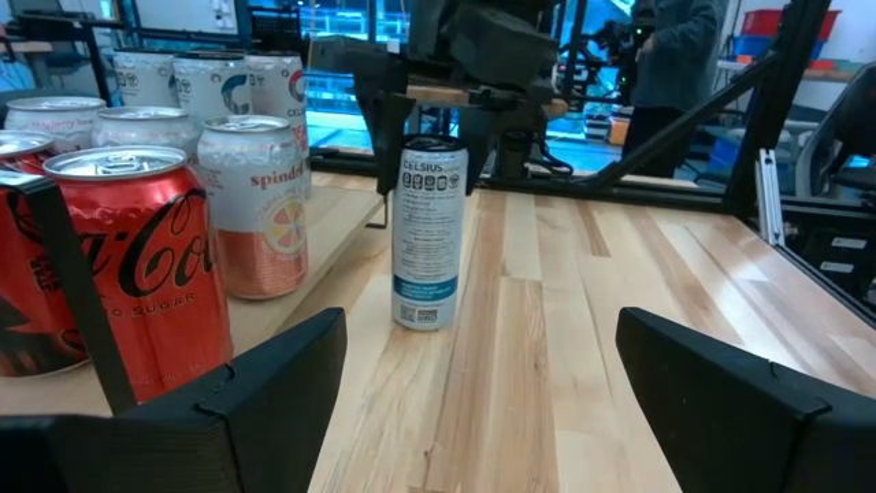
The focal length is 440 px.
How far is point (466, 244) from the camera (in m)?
0.551
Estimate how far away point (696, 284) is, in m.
0.498
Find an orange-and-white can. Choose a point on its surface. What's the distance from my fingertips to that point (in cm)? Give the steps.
Where the fingertips would meet: pixel (482, 328), depth ≈ 11.0 cm
Orange-and-white can: pixel (260, 206), depth ≈ 28.9 cm
Ahead = object depth − fingertip depth = 28.9 − 11.0 = 17.9 cm
Right of the fingertips ≈ -12.8 cm
Down from the fingertips ≈ -4.8 cm
Distance = √(ahead² + right² + down²) = √(17.9² + (-12.8)² + (-4.8)²) = 22.5 cm
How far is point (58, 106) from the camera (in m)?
0.293
